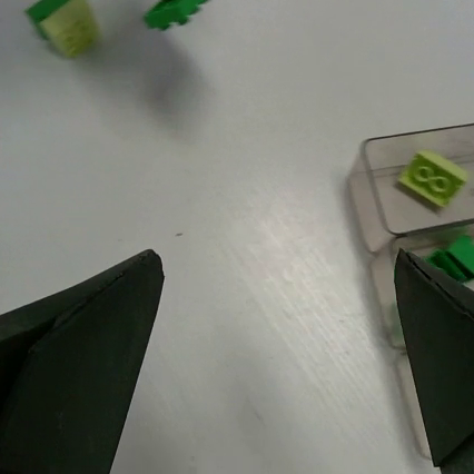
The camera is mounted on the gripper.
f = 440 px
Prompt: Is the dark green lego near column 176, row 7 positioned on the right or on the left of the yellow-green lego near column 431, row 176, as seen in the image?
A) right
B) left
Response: B

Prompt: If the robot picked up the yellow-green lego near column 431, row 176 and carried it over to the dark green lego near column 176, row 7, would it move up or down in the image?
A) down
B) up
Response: B

